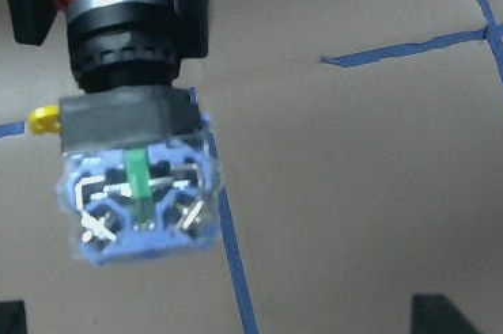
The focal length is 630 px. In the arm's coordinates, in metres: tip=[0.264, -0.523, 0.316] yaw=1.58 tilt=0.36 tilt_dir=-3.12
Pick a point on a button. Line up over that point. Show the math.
Button: at (129, 126)
Where the gripper would land: (190, 270)
Error right in the picture: about -0.022 m
Error up in the picture: about 0.048 m
Picture right, in the arm's axes = (cos(yaw), sin(yaw)) = (cos(1.58), sin(1.58)) = (-0.009, 1.000)
Picture up, in the arm's axes = (-sin(yaw), cos(yaw)) = (-1.000, -0.009)
Move = error right * picture right + error up * picture up = -0.022 * (-0.009, 1.000) + 0.048 * (-1.000, -0.009) = (-0.048, -0.022) m
Goal = tip + move = (0.264, -0.523) + (-0.048, -0.022) = (0.216, -0.545) m
Length of the move = sqrt((-0.048)^2 + (-0.022)^2) = 0.053 m
Lined up before the move (within 0.02 m)? 0.053 >= 0.02, so no
